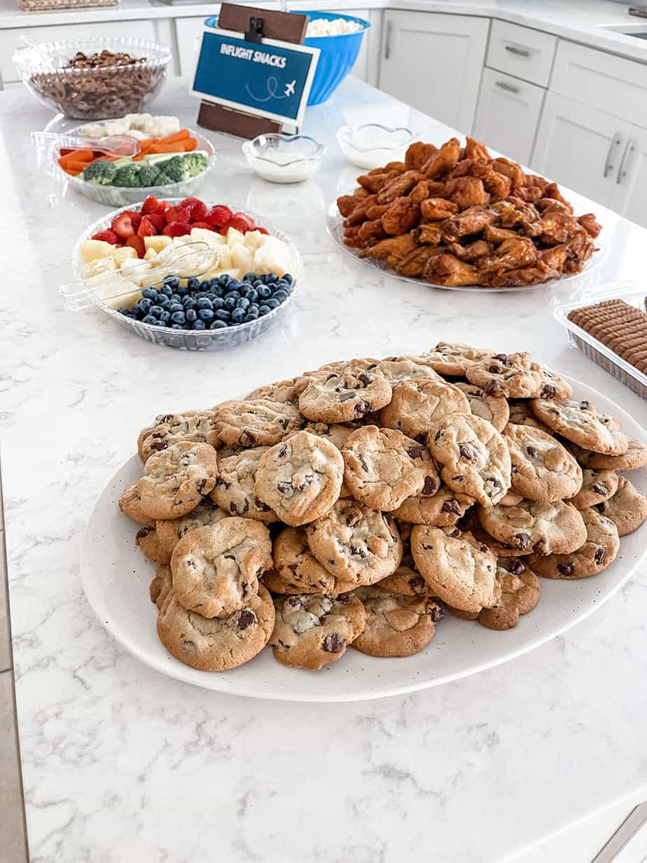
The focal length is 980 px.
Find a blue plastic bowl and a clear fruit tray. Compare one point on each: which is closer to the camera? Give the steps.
Blue plastic bowl: pixel (333, 55), depth ≈ 166.7 cm
Clear fruit tray: pixel (192, 335), depth ≈ 106.1 cm
Comparison: 106.1 < 166.7
Closer to the camera: clear fruit tray
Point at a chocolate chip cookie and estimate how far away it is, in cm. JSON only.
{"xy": [216, 632], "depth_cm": 75.2}
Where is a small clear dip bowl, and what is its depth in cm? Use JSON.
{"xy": [283, 157], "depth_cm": 146.0}
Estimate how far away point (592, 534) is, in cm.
81.5
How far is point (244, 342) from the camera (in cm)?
110.2
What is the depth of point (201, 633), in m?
0.753
